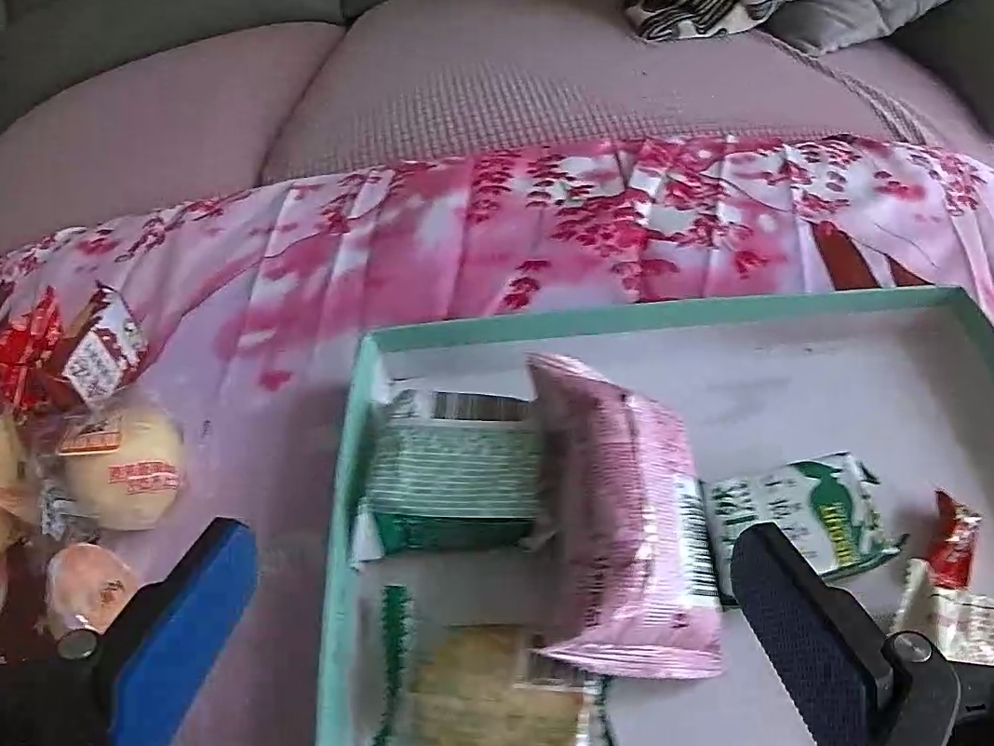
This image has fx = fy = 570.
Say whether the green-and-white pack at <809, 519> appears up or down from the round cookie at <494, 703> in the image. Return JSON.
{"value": "up"}
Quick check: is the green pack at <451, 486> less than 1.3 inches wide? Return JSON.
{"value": false}
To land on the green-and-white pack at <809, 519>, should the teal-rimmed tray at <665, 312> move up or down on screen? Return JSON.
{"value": "down"}
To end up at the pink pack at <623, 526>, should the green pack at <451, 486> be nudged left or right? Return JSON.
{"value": "right"}
